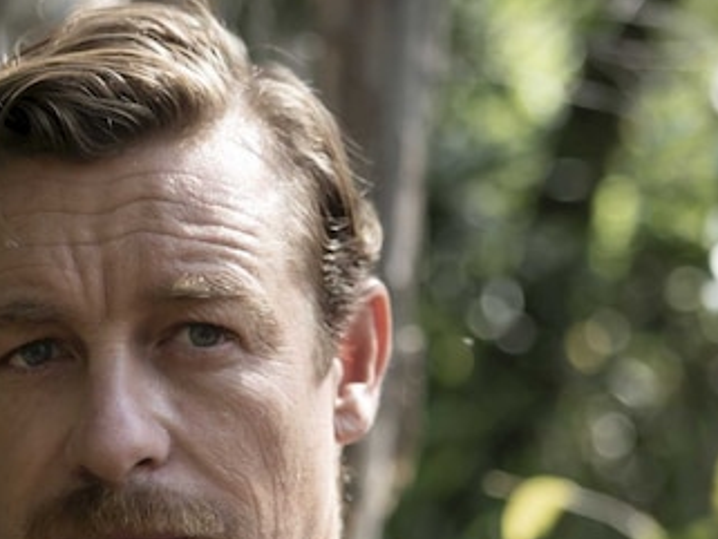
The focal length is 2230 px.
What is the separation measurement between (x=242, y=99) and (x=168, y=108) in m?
0.10

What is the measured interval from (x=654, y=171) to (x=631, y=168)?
0.41 meters

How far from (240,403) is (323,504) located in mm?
145

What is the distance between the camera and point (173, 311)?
1918mm

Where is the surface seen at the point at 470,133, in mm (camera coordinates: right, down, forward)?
(280, -340, 5609)

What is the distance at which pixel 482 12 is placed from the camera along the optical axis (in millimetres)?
5432

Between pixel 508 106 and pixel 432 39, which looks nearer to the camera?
pixel 432 39

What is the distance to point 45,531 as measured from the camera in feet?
6.27

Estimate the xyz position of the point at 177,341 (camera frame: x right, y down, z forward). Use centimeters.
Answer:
(-16, 6, 193)

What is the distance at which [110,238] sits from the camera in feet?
6.33

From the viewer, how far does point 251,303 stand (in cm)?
194

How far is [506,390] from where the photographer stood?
5.17 m

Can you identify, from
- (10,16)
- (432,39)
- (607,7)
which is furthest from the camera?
(607,7)

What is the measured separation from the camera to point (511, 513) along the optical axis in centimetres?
339

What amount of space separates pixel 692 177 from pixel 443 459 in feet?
3.04

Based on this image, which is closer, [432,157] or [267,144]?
[267,144]

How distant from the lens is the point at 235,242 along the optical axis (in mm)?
1952

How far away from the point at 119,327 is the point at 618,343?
3.51m

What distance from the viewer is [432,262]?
5.22m

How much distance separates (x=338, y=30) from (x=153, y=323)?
1.49 m

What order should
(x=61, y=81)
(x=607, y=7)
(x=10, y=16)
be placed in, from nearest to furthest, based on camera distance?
(x=61, y=81)
(x=10, y=16)
(x=607, y=7)

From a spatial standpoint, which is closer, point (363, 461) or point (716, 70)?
point (363, 461)

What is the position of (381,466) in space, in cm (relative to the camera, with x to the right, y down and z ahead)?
(3, 28, 321)
